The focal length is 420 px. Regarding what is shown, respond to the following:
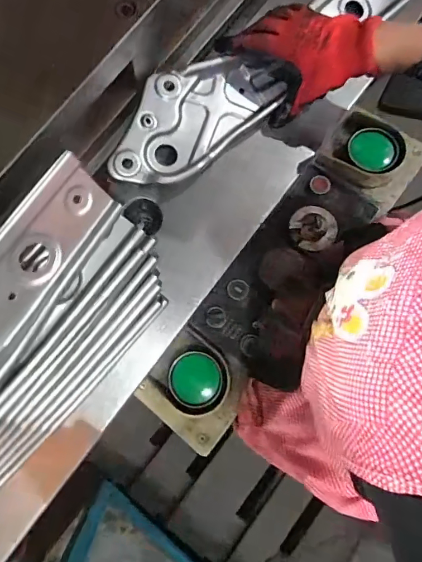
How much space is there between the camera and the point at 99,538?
4.171 ft

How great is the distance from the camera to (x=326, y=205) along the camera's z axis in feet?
2.08

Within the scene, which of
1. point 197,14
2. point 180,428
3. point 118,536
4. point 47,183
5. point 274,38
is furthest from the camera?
point 118,536

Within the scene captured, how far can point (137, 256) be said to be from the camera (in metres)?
0.39

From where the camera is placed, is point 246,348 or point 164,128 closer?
point 164,128

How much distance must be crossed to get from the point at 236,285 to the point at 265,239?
0.08 m

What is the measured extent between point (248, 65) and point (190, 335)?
35.4 cm

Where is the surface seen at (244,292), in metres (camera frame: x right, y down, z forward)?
(0.046, 0.015, 0.605)

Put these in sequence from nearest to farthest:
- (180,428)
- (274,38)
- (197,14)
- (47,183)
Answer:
(47,183)
(274,38)
(197,14)
(180,428)

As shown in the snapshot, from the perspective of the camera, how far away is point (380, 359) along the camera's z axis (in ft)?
0.82

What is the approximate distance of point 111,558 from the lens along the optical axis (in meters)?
1.27

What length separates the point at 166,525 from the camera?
137.5 cm

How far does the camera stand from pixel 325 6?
49.6 centimetres

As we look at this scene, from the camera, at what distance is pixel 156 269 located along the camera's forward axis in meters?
0.47

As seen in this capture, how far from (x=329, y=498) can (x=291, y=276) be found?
0.28m

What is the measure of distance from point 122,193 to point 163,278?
110mm

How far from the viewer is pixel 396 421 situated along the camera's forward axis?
229mm

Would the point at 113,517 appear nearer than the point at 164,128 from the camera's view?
No

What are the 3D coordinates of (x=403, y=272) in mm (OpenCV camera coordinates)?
(118, -7, 266)

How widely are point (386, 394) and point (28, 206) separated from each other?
27.4 centimetres

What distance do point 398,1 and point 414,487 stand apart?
0.56 m

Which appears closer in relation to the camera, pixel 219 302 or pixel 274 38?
pixel 274 38

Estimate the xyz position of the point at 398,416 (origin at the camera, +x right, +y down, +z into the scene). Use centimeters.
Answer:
(9.5, 6.8, 22.9)
